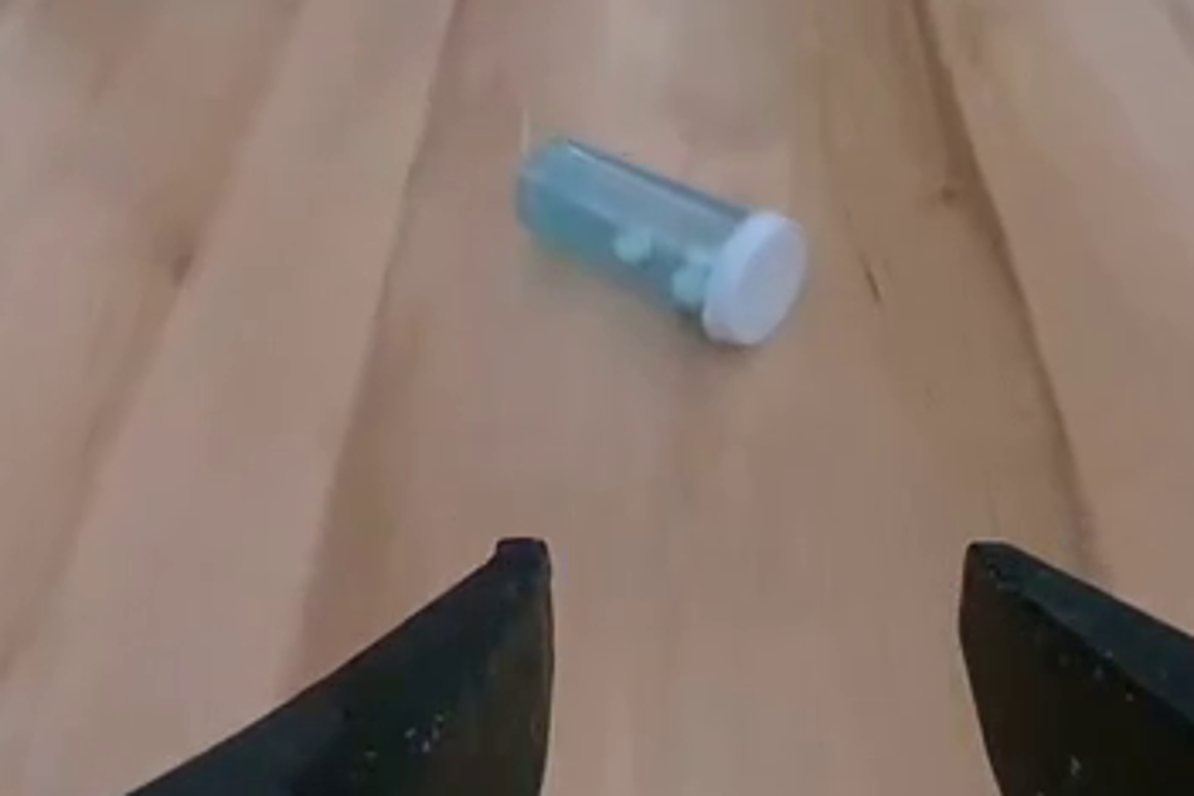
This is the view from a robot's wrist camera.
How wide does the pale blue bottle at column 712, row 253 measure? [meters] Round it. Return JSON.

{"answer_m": 0.02}

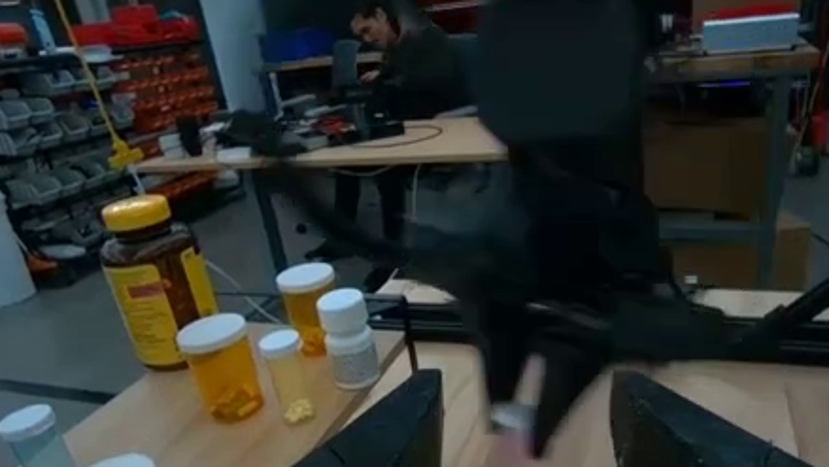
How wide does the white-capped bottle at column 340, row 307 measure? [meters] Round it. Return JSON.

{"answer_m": 0.03}

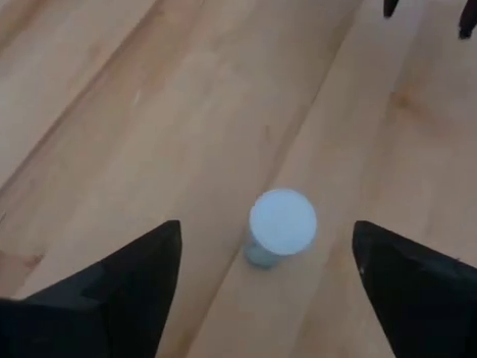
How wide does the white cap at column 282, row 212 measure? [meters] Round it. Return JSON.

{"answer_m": 0.03}

